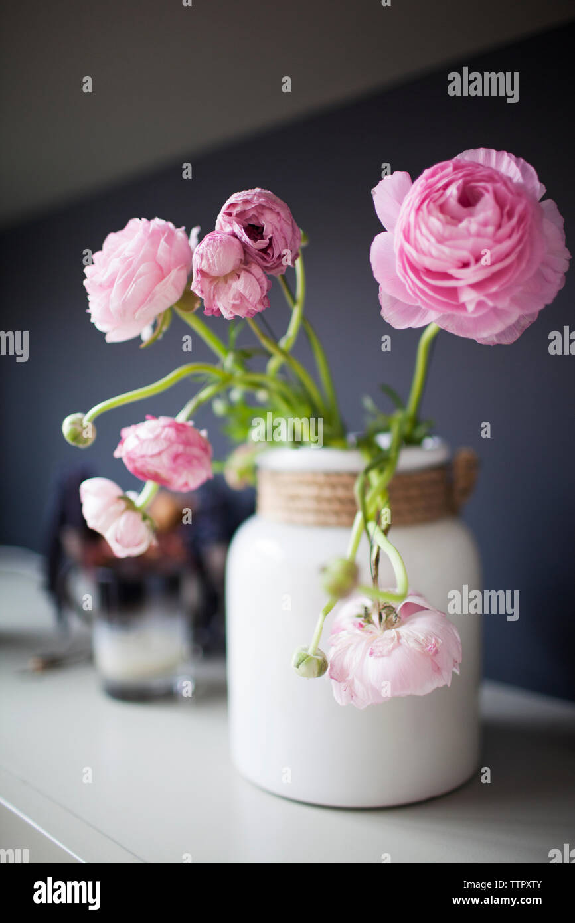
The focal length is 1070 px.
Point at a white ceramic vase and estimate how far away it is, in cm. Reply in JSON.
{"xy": [307, 709], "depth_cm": 59.0}
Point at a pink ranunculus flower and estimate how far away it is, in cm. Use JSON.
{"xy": [468, 248], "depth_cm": 43.1}
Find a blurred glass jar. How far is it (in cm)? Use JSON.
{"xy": [142, 634], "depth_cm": 76.1}
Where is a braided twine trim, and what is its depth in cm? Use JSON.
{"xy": [342, 501], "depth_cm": 60.1}
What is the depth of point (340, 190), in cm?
83.4
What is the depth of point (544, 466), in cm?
75.2
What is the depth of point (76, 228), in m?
1.111
